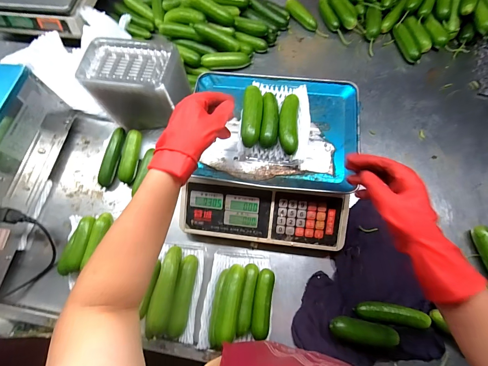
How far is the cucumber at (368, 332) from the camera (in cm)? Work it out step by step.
Edge pixels: (329, 325), (399, 340)
Real size ≈ 11.6 cm
Size in the image = √((399 − 329)² + (340 − 325)²) = 72 px
Focal length ≈ 260 px
Distance from the camera = focal length × real size / size in the image = 260 × 11.6 / 72 = 41.9 cm
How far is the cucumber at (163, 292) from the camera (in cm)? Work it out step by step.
Edge pixels: (173, 245), (153, 337)
Real size ≈ 16.5 cm
Size in the image = √((173 − 153)² + (337 − 245)²) = 94 px
Distance from the camera = focal length × real size / size in the image = 260 × 16.5 / 94 = 45.6 cm
